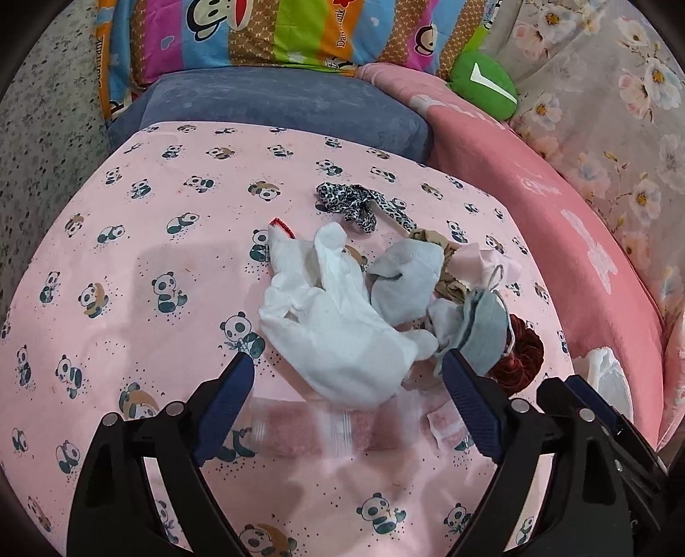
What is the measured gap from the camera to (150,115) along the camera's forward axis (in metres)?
0.311

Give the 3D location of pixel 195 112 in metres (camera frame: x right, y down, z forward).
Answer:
(-0.266, -0.292, 0.331)

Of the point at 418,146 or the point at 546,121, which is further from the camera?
the point at 546,121

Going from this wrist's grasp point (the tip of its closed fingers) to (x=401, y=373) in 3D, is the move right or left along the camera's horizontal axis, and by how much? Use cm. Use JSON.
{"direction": "right", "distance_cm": 2.9}

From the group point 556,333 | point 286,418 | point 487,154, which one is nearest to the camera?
point 286,418

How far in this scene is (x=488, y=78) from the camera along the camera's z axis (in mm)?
772

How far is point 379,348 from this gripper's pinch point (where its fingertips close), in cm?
1.8

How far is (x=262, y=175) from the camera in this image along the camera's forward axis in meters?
0.262

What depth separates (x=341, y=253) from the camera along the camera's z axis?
177 millimetres

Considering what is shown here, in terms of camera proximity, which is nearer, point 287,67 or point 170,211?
point 170,211

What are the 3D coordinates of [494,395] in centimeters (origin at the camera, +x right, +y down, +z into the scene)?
(5.1, 4.0, 7.6)

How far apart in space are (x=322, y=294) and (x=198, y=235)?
13.2 cm

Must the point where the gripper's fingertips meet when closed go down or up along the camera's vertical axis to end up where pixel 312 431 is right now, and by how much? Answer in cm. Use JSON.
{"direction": "down", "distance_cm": 5.9}

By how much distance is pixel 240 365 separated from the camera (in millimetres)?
99

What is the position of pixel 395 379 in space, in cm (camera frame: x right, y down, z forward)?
(2.5, 5.2, 13.1)

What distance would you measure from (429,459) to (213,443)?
14.9 centimetres

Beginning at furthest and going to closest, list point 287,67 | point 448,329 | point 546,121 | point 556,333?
point 546,121, point 287,67, point 556,333, point 448,329

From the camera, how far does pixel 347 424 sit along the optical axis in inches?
5.95

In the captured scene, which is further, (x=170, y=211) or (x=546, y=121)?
(x=546, y=121)

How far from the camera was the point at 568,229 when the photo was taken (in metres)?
0.388

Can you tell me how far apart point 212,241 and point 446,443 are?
0.801 ft

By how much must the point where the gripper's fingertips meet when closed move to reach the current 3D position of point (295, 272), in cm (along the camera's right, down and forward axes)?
(-3.3, -4.0, 3.1)

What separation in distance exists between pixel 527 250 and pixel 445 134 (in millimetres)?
393

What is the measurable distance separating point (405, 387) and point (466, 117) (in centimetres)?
76.4

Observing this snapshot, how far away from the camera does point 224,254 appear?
19.5cm

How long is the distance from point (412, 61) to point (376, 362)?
43.53 inches

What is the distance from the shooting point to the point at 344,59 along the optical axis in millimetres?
672
